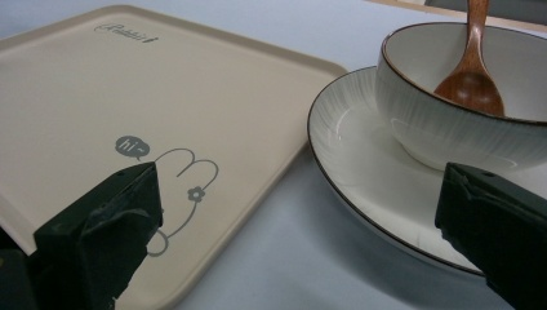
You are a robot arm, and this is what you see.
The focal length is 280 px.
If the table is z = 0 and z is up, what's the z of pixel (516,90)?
4.7 centimetres.
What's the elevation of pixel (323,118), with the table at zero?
2.3 centimetres.
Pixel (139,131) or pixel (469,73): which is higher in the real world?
Pixel (469,73).
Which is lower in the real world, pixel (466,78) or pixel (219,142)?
Pixel (219,142).
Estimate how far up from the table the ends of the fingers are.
6.7 centimetres.
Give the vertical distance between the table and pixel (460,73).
5.7 centimetres.
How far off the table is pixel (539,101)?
4.8 centimetres.
